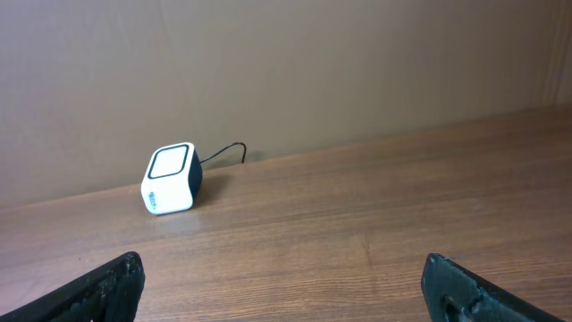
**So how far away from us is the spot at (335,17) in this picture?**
53.4 cm.

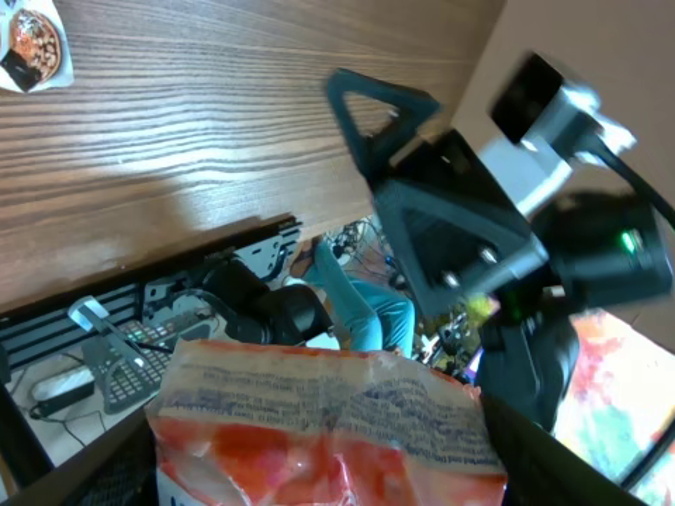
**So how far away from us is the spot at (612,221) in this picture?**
27.6 cm.

